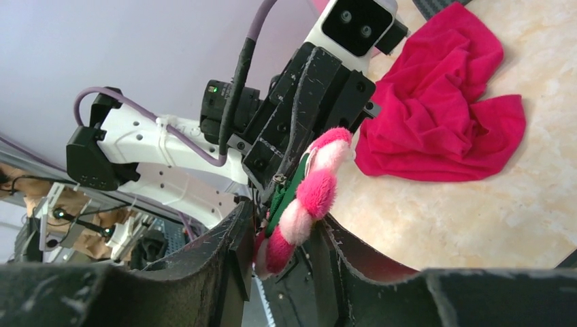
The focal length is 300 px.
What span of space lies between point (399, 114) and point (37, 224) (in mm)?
820

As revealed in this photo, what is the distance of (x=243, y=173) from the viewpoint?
34.8 cm

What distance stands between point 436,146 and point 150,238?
77.4 centimetres

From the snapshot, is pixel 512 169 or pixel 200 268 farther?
pixel 512 169

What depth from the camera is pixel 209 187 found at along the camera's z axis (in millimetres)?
521

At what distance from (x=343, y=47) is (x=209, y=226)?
0.420 m

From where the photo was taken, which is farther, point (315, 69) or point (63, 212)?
point (63, 212)

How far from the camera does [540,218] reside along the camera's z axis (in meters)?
0.333

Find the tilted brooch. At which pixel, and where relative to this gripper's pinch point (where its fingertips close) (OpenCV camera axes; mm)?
(307, 201), offset (11, -8, -46)

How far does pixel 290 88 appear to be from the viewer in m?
0.206

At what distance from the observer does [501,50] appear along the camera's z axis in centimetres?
43.3

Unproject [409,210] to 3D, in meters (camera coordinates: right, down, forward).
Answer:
(0.188, 0.070, 0.454)

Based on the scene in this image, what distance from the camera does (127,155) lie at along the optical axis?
14.25 inches

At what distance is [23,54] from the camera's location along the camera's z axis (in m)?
0.592

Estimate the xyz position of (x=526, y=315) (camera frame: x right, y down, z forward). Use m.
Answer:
(0.025, 0.016, 0.030)

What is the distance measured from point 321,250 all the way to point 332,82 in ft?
0.472

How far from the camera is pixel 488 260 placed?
1.151ft
